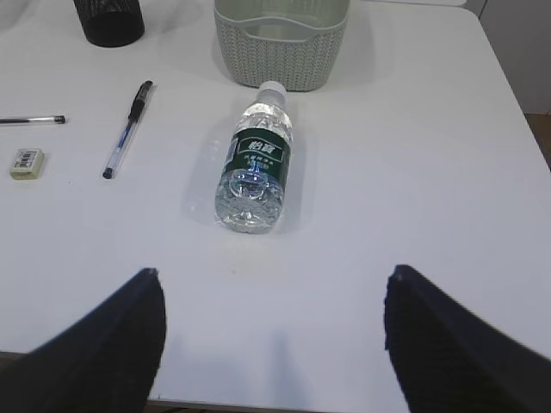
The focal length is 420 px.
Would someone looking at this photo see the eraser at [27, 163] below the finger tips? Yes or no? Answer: No
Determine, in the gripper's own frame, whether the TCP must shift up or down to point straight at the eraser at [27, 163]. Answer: Down
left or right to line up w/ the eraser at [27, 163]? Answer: Left
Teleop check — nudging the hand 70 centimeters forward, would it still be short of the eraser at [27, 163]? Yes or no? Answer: No
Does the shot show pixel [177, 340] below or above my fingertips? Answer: Below
